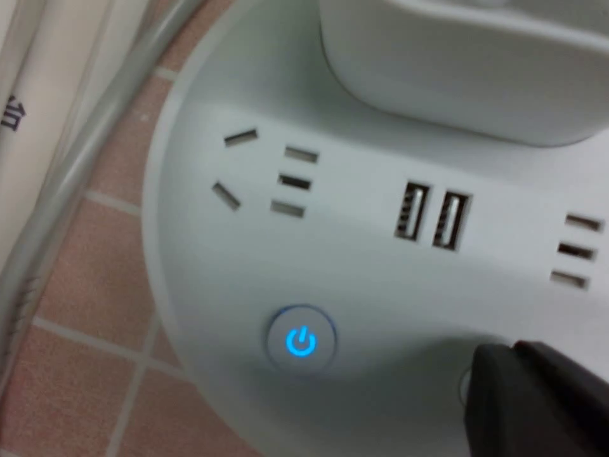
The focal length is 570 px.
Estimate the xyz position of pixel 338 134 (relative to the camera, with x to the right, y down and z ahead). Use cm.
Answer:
(0.8, -2.2, 13.5)

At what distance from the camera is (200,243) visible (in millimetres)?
137

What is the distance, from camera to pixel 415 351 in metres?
0.134

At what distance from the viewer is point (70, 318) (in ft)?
0.540

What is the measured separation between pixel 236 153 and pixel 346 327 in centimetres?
4.8

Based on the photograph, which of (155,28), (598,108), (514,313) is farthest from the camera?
(155,28)

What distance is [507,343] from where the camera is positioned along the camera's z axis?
0.436 feet

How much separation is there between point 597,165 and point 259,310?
0.276ft

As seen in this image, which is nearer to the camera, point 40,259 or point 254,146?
point 254,146

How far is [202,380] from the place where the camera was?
0.456ft

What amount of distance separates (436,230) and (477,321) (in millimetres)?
23

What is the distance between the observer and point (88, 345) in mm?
164

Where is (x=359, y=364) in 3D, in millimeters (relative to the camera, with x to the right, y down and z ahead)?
(13, 32, 134)

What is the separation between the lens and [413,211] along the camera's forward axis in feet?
0.441

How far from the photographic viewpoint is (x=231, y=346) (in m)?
0.136

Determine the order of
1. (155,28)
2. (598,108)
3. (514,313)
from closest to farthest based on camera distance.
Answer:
(598,108) < (514,313) < (155,28)

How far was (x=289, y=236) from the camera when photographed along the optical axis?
5.31 inches

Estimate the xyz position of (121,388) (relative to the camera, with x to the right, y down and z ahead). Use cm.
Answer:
(-5.3, 4.6, 16.4)

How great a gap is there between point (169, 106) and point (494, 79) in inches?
3.01

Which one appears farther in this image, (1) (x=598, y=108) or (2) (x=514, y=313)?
(2) (x=514, y=313)

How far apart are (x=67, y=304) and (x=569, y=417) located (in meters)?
0.132

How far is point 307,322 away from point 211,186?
0.129 feet

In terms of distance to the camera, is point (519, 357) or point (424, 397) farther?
point (424, 397)
